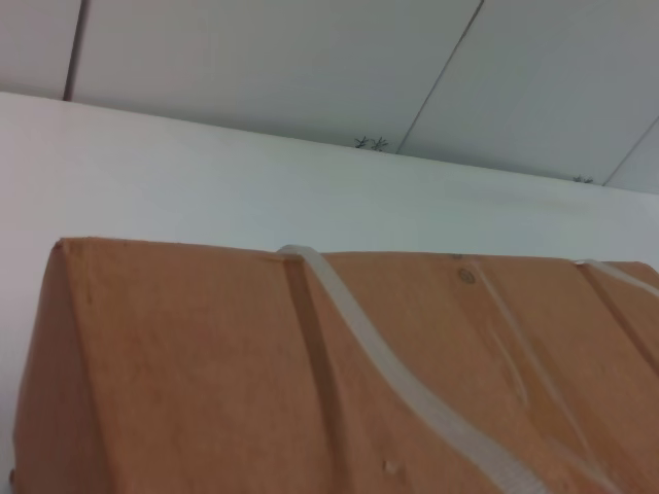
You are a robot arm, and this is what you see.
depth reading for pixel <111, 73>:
0.622m
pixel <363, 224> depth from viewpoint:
0.657m
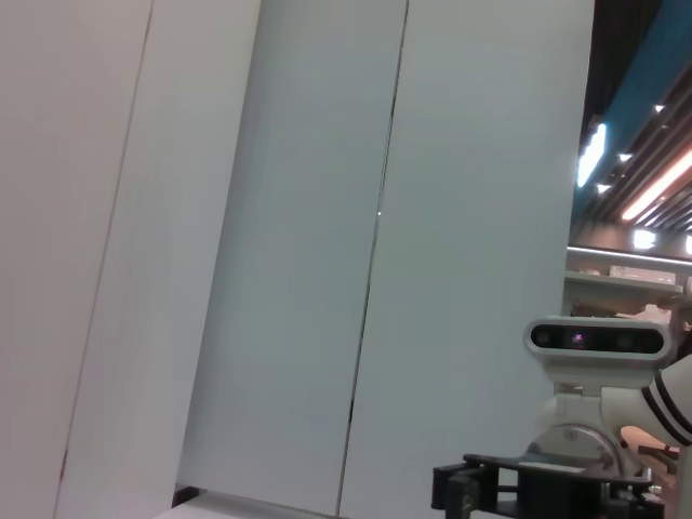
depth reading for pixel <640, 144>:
5.239m
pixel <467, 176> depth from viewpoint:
1.302m
